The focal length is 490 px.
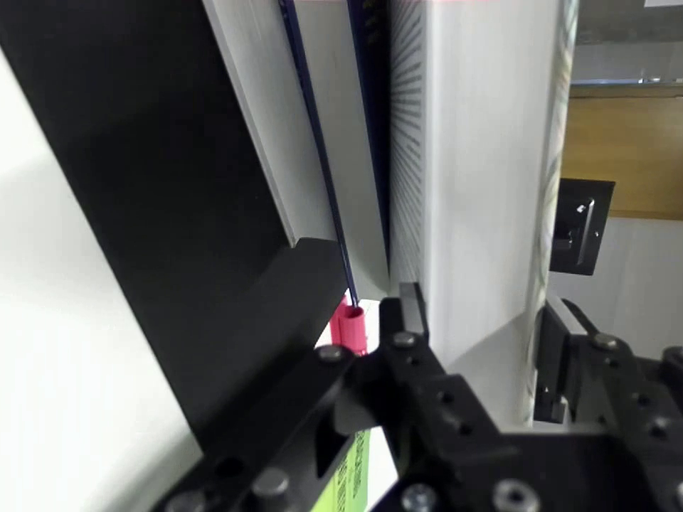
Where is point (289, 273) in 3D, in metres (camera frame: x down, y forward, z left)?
(0.013, 0.374, 0.039)

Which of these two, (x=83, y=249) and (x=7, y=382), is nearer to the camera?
(x=7, y=382)

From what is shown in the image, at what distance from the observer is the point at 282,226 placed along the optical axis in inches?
14.04

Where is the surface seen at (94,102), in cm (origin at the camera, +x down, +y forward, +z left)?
(-6.4, 21.0, 10.1)

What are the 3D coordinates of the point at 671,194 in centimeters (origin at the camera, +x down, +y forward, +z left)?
(-48.0, 360.4, -257.2)

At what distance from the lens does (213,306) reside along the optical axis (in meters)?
0.30

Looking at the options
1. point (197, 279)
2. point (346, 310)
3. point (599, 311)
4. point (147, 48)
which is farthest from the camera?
point (599, 311)

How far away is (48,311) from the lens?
20.1 cm

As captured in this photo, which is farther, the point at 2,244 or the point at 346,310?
the point at 346,310

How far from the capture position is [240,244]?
31.4cm

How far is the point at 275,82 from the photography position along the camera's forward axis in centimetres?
28.3

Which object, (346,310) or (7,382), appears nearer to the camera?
(7,382)

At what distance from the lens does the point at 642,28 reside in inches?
111.28

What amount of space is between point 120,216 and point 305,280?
0.624 feet

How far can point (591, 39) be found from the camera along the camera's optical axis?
2.95 m

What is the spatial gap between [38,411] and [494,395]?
0.573 ft

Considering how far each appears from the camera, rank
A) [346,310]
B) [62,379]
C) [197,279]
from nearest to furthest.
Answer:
[62,379] < [197,279] < [346,310]

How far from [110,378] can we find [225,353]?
8.6cm

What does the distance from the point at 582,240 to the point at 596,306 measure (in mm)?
2438

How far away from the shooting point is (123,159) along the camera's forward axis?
226 mm

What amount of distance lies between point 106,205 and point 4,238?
0.04 meters

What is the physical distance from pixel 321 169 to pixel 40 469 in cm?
20.1

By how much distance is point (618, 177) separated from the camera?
3.67 meters
